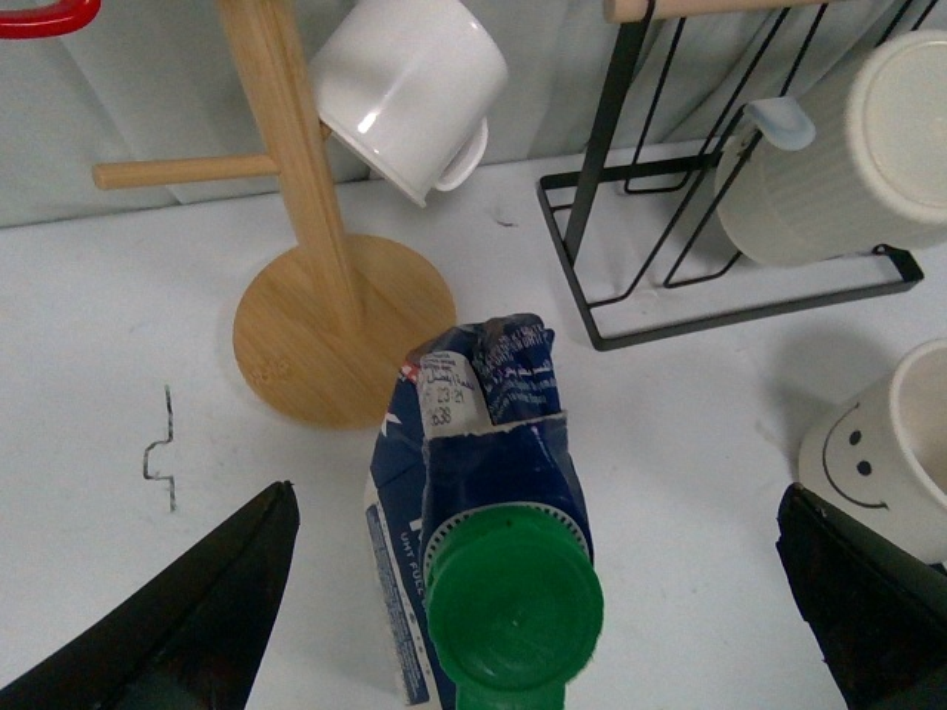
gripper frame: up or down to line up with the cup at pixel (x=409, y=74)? You'd move up.
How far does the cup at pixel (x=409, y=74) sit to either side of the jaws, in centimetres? Looks like 3.3 cm left.
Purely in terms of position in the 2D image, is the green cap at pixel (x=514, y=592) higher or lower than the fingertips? The green cap at pixel (x=514, y=592) is lower in the 2D image.
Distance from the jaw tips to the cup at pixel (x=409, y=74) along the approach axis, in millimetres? Looks like 168 mm.
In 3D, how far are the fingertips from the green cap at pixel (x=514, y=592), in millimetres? It's 17 mm.
